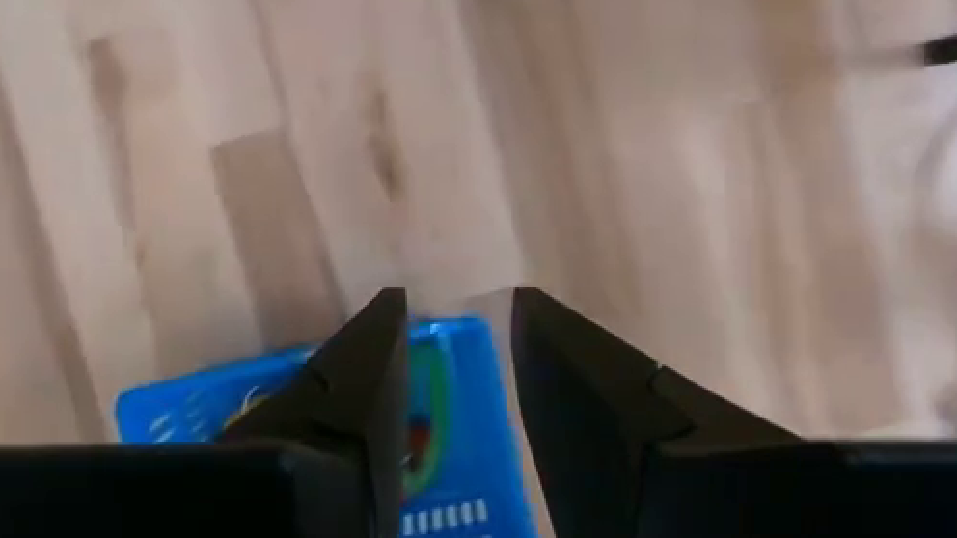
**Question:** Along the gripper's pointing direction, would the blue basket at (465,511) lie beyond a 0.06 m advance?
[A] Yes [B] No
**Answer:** A

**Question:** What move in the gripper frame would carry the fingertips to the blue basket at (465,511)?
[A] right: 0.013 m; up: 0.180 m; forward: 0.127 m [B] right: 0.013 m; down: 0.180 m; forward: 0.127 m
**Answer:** B

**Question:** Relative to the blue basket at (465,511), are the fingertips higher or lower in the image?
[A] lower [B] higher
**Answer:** B

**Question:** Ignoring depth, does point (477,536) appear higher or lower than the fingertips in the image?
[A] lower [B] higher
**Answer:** A

